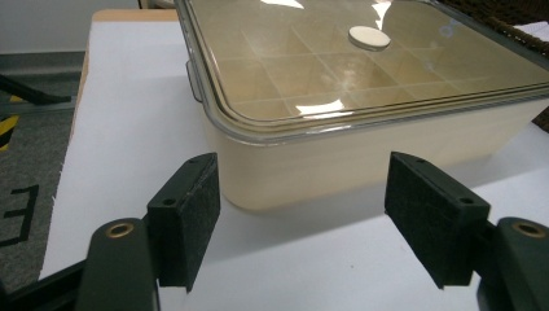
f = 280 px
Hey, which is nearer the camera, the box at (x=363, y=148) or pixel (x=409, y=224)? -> Going with pixel (x=409, y=224).
